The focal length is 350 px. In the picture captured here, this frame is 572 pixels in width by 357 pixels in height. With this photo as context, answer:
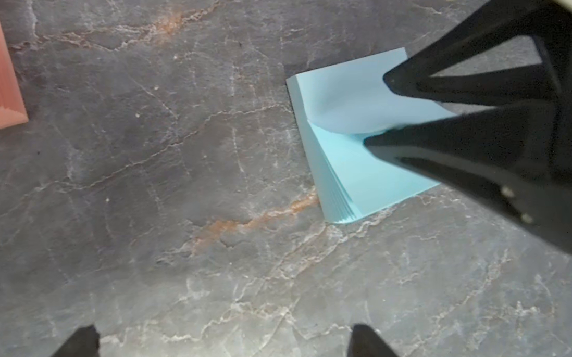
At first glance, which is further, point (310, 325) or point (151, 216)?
point (310, 325)

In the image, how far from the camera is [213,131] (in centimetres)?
17.3

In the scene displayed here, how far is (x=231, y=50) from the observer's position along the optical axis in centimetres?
18.0

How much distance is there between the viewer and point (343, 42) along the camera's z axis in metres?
0.214

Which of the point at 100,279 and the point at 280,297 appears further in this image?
the point at 280,297

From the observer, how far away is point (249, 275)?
0.588 feet

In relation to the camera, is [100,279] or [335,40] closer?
[100,279]

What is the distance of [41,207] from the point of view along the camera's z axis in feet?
0.442

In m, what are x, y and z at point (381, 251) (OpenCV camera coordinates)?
(0.051, 0.038, 0.218)

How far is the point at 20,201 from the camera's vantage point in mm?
131

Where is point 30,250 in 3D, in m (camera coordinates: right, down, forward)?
(-0.107, 0.029, 0.133)

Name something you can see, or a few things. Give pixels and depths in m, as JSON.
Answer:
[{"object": "block", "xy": [361, 180], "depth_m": 0.185}]

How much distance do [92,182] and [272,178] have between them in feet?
0.293

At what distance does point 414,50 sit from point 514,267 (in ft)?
0.482

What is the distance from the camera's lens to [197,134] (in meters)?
0.169

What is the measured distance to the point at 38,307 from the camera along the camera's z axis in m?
0.134

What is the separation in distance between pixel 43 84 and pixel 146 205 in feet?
0.226

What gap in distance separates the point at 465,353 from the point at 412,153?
146mm
